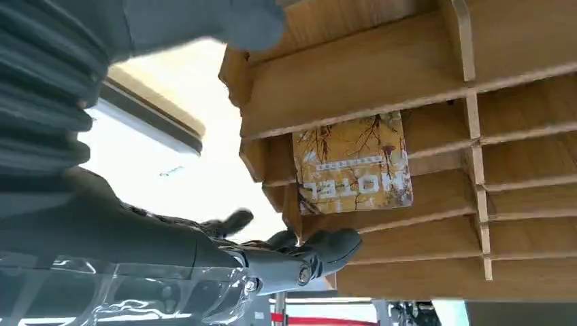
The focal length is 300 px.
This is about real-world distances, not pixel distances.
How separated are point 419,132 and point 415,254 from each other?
0.267 feet

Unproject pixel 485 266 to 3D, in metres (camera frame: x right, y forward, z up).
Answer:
(0.115, 0.171, -0.059)

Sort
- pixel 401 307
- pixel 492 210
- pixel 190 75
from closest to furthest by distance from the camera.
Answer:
pixel 492 210 < pixel 190 75 < pixel 401 307

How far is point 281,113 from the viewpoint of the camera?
0.145 meters

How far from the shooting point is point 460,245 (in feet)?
0.561

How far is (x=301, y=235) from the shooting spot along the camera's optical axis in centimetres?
19.1

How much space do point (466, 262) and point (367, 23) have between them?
0.523 feet

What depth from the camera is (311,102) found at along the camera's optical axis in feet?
0.461

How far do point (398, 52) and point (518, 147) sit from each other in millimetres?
76

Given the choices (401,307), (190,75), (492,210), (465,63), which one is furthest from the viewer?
(401,307)

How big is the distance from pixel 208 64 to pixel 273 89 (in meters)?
0.087

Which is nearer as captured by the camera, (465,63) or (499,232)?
(465,63)

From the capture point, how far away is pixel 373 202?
0.458 ft

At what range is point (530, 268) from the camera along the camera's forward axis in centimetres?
17.3

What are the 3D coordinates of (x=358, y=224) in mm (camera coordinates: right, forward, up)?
(41, 176, -35)

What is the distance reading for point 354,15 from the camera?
147mm

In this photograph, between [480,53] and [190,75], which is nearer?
[480,53]

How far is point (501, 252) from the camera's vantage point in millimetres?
162

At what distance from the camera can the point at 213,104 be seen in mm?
253

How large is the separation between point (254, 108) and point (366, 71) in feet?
0.193

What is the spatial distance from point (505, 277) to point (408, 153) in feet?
0.370

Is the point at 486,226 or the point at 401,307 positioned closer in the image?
the point at 486,226

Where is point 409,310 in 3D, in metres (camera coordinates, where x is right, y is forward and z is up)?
(0.793, 1.923, -0.960)
